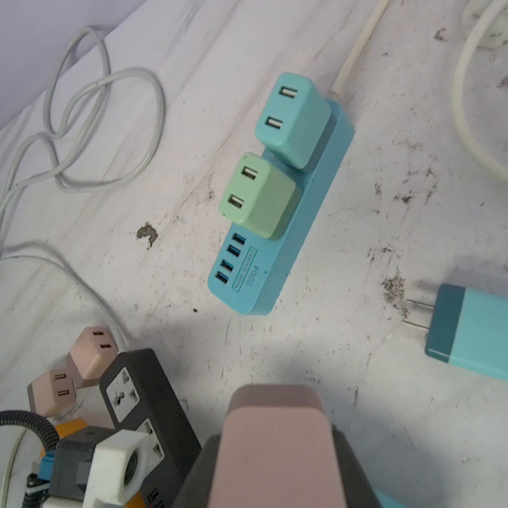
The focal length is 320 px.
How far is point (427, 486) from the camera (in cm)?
19.8
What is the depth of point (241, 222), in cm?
19.4
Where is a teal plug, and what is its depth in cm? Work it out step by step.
Location: (478, 330)
Edge pixels: (456, 366), (475, 290)
Span in pixels = √((475 − 456)² + (366 − 290)²) = 78 px
Real span ≈ 4.0 cm
Depth = focal length × real span / span in pixels = 320 × 4.0 / 78 = 16.4 cm
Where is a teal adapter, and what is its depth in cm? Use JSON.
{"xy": [254, 262], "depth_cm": 24.0}
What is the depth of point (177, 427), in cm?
27.7
